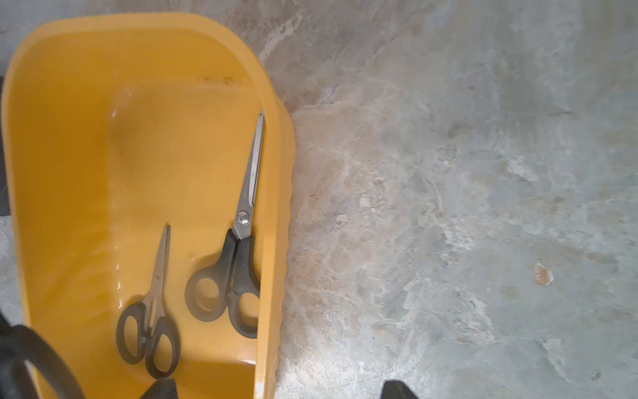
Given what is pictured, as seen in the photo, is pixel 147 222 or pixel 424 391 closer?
pixel 424 391

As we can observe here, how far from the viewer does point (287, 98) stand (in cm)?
18.7

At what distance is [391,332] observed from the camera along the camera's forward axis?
193 millimetres

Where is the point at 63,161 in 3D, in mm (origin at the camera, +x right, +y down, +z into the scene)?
(-169, -24, 183)

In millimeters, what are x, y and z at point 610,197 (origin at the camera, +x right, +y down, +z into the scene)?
(133, 0, 163)

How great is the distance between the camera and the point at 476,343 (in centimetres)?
18.4

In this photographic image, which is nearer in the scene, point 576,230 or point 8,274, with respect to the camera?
point 576,230

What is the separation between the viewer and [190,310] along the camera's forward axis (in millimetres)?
212

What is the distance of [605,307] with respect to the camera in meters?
0.170

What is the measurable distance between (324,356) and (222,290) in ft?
0.267

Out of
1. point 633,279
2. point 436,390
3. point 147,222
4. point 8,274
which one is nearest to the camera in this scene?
point 633,279

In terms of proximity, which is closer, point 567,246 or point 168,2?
point 567,246

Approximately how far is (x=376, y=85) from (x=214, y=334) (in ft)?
0.627

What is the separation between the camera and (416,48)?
0.560ft

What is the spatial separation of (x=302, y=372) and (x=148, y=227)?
15.0cm

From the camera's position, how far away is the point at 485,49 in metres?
0.165

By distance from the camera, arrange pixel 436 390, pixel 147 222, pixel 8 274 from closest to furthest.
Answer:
pixel 436 390, pixel 147 222, pixel 8 274

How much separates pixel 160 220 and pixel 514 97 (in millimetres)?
224

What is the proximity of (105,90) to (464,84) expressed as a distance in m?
0.221

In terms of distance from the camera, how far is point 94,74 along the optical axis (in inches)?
7.04

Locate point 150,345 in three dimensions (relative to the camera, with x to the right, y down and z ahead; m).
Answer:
(-0.136, 0.109, 0.225)

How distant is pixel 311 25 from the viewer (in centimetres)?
17.9

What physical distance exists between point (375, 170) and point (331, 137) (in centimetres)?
3.1
